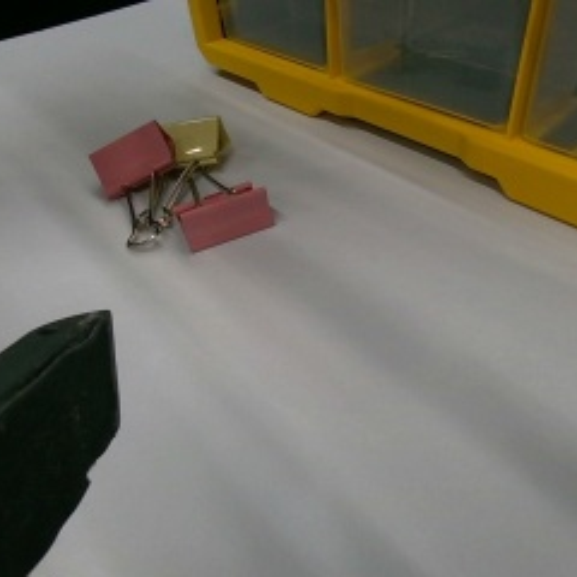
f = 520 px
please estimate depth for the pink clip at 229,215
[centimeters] 24.3
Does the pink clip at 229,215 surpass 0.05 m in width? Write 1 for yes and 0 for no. 0
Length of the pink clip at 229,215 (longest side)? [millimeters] 41
